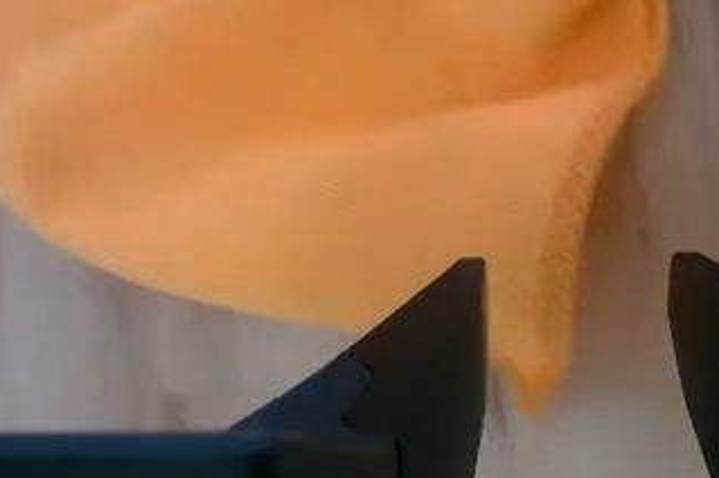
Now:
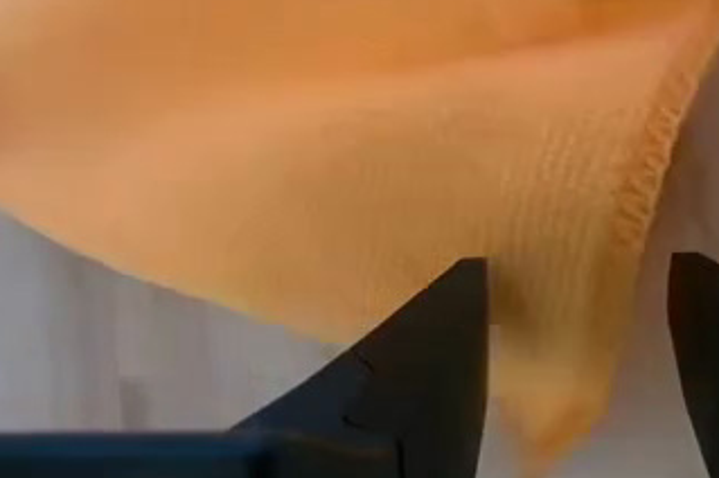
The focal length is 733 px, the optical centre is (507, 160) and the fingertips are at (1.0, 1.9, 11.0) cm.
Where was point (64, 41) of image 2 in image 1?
[113, 99]
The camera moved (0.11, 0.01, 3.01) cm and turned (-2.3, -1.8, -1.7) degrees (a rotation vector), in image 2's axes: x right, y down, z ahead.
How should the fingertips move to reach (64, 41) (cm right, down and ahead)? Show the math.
In image 1: (113, 99)
Lens distortion: small
Without the rotation = (113, 99) rotated by (2.3, 1.8, 1.7) degrees = (143, 59)
Shift in x = 143 - 64 = 79 px
Pixels from centre = 143 - 507 = -364 px
Depth = (focal length * move right - pixels from centre * move ahead) / shift = (733 * 0.11 - (-364) * 3.01) / 79 = (80.63 - (-1095.64)) / 79 = 1176.27 / 79 = 14.9 cm
Right of the camera = (x - centre x) * depth / focal length = (64 - 507) * 14.9 / 733 = -9.0 cm
Down from the camera = (y - centre y) * depth / focal length = (41 - 160) * 14.9 / 733 = -2.4 cm
From the fingertips = (right, down, depth) - fingertips = (-9.0, -2.4, 14.9) - (1.0, 1.9, 11.0) = (-10.0, -4.3, 3.9) cm
Would the fingertips close on that exact spot? no
